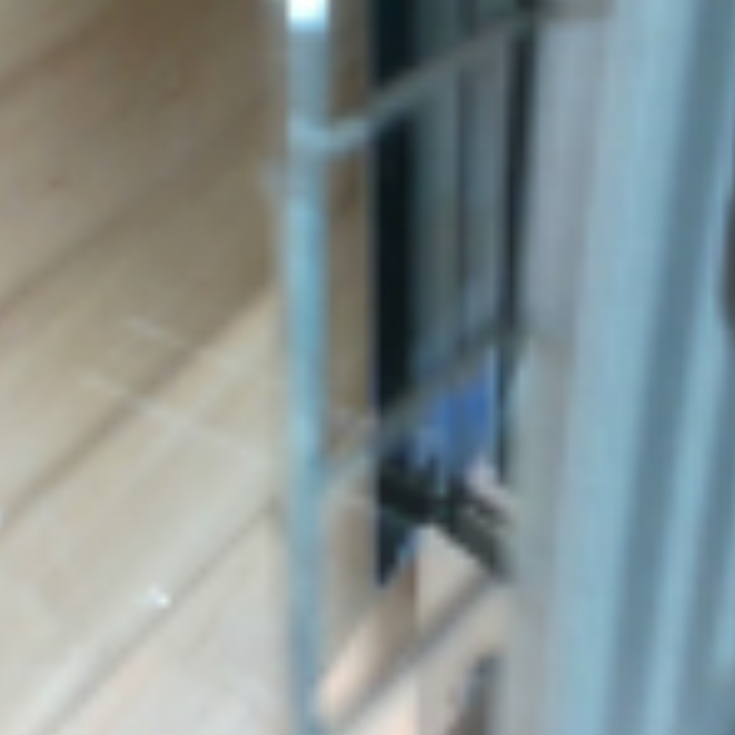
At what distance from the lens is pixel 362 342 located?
0.25 m

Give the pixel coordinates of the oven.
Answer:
(630, 362)

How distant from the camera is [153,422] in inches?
9.01

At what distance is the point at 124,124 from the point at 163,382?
40mm

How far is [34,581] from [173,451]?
0.03 metres

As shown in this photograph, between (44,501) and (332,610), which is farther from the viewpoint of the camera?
(332,610)

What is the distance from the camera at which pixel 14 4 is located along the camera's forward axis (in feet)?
0.61

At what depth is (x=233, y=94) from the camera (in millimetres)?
224

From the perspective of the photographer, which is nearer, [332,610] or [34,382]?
[34,382]

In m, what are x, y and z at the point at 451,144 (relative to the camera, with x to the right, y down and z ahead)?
(0.016, -0.032, 0.239)

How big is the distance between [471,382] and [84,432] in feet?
0.28

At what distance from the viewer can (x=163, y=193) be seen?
0.711 ft

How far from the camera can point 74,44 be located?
19.5 centimetres

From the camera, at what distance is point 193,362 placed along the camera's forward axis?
23.3 cm

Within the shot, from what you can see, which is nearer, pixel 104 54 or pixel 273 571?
pixel 104 54

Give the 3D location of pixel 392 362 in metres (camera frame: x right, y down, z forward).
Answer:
(0.005, -0.001, 0.256)

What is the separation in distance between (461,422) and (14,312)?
0.337ft

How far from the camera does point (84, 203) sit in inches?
8.02
